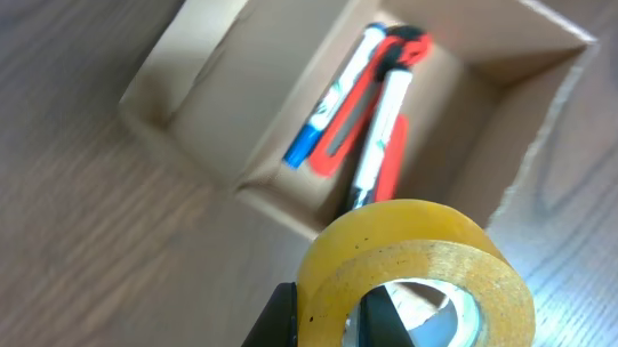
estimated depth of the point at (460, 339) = 91 mm
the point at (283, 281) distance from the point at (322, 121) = 136 mm
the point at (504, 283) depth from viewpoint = 79 mm
